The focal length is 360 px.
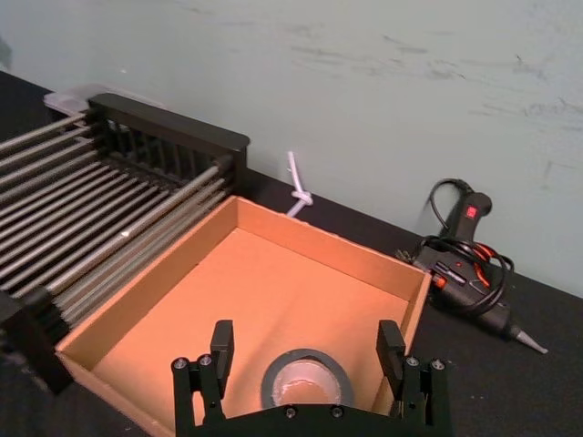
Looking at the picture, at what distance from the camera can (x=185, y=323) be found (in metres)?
0.294

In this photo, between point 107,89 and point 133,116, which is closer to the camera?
point 133,116

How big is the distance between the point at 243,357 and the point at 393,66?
0.940ft

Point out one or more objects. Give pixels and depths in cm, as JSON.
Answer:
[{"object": "silver tape", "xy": [308, 382], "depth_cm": 26.3}]

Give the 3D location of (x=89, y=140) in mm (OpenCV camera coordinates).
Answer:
(-241, -98, 421)

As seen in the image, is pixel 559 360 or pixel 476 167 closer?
pixel 559 360

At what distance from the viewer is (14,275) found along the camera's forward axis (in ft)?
1.016

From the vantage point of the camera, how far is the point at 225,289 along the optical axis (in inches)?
12.80

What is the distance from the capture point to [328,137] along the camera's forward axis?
0.404 meters

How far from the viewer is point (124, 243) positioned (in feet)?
0.847

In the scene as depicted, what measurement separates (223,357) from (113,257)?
0.148 meters

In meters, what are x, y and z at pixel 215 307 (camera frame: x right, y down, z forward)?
(-0.067, 0.072, 0.309)

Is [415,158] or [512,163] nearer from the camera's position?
[512,163]

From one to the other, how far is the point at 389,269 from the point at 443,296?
51 mm

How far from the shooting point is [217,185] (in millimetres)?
344

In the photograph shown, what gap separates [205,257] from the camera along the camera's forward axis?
352 millimetres

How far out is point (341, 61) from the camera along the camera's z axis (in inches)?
13.82

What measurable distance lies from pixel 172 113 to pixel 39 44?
38.4cm
